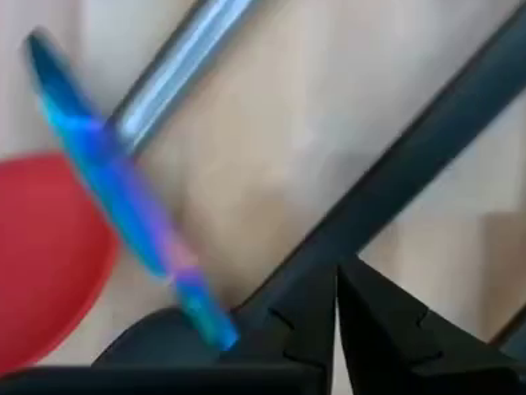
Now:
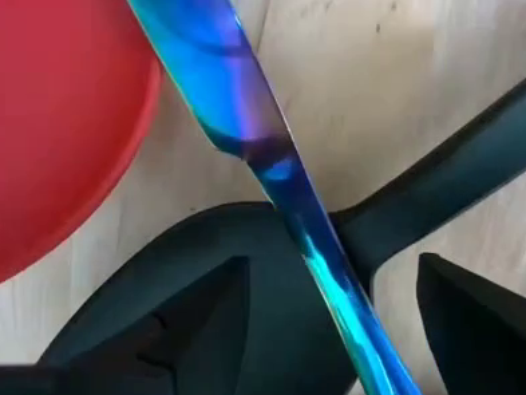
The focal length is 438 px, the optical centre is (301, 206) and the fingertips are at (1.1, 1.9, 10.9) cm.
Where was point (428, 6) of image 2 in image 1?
[282, 171]
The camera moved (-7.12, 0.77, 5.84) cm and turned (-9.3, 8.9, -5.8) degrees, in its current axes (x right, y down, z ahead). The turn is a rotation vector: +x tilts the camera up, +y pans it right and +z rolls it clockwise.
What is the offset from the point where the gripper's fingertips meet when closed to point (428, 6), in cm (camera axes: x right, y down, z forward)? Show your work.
In image 1: (282, 171)
Lens distortion: small
Corrected for the turn = (282, 171) rotated by (9.3, -8.9, 5.8) degrees = (219, 91)
Parallax in x = 219 - 428 = -209 px
Pixels from centre = 219 - 301 = -82 px
Depth = (focal length * move right - pixels from centre * move ahead) / parallax = (438 * (-7.12) - (-82) * 5.84) / (-209) = (-3118.56 - (-478.88)) / (-209) = -2639.68 / (-209) = 12.6 cm
Right of the camera = (x - centre x) * depth / focal length = (428 - 301) * 12.6 / 438 = 3.7 cm
Down from the camera = (y - centre y) * depth / focal length = (6 - 206) * 12.6 / 438 = -5.8 cm
Offset = (right, down, depth) - fingertips = (3.7, -5.8, 12.6) - (1.1, 1.9, 10.9) = (2.6, -7.7, 1.7) cm
Between the fingers? no
